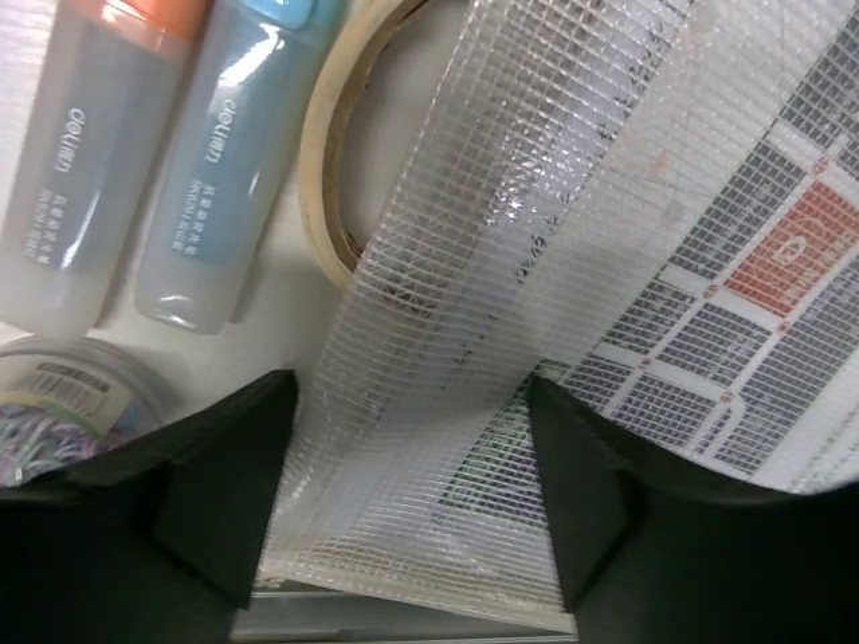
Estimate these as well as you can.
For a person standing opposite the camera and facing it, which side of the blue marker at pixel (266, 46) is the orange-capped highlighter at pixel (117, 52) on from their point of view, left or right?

Right.

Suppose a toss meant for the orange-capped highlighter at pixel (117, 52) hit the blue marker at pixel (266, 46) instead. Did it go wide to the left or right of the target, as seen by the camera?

Right.

